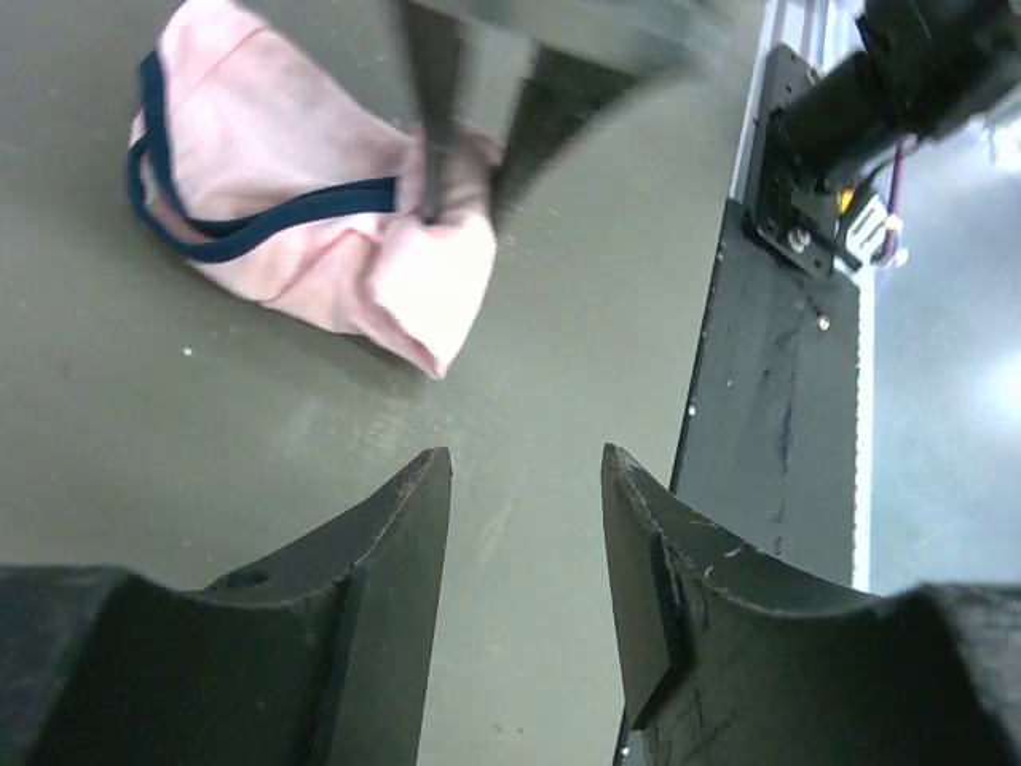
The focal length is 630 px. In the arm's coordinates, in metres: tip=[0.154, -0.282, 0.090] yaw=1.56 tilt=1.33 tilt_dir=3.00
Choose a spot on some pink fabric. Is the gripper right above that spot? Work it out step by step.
Pink fabric: at (264, 128)
Going straight down, the gripper lands at: (419, 525)
Error right in the picture ≈ -0.073 m
Error up in the picture ≈ 0.128 m
Picture right, in the arm's axes = (cos(yaw), sin(yaw)) = (cos(1.56), sin(1.56)) = (0.011, 1.000)
Picture up, in the arm's axes = (-sin(yaw), cos(yaw)) = (-1.000, 0.011)
Move = error right * picture right + error up * picture up = -0.073 * (0.011, 1.000) + 0.128 * (-1.000, 0.011) = (-0.129, -0.072) m
Goal = tip + move = (0.154, -0.282) + (-0.129, -0.072) = (0.025, -0.354) m
Length of the move = sqrt((-0.129)^2 + (-0.072)^2) = 0.148 m
Lined up (within 0.02 m)? 0.148 >= 0.02, so no
